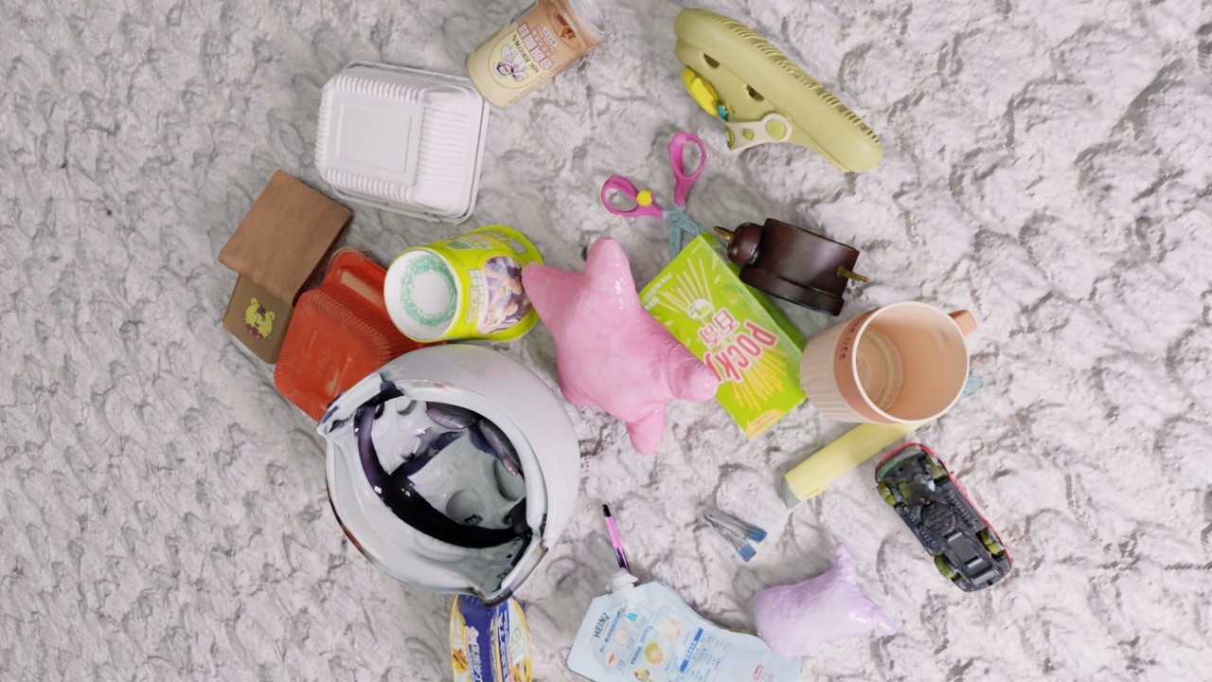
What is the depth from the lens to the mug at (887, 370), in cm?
63.0
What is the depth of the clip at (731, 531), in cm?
74.8
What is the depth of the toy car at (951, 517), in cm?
66.3
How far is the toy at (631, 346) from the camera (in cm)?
73.6
